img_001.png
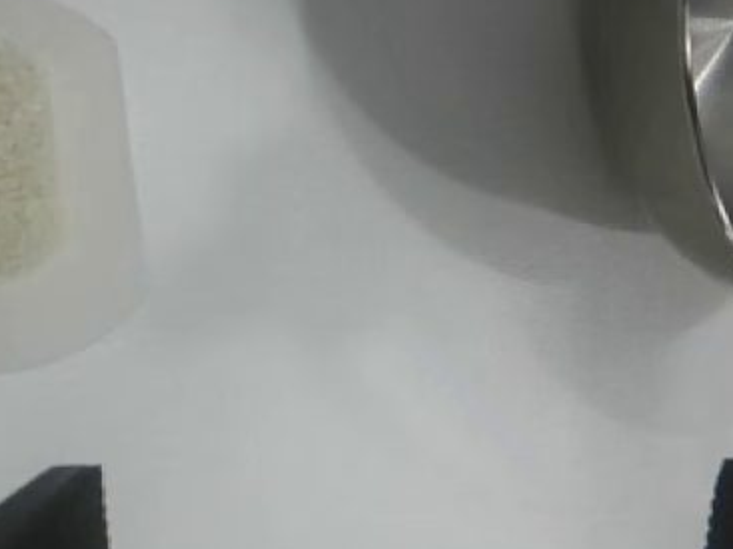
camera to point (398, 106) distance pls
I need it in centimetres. 32.6 centimeters, roughly.
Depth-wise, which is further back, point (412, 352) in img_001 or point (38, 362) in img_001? It's point (412, 352) in img_001.
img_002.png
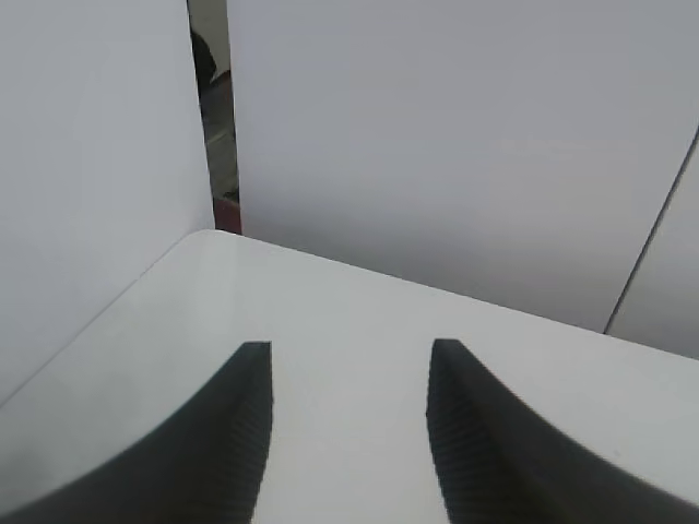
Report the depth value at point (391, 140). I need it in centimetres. It's about 52.4 centimeters away.
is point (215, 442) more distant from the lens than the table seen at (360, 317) no
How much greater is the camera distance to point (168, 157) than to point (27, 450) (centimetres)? by 13.5 centimeters
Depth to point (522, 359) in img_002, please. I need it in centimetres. 44.4 centimeters.
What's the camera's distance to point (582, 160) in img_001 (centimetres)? That's 36.0 centimeters.
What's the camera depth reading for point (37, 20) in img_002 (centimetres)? The depth is 33.0 centimeters.
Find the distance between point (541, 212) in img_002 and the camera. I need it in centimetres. 52.1 centimeters, roughly.
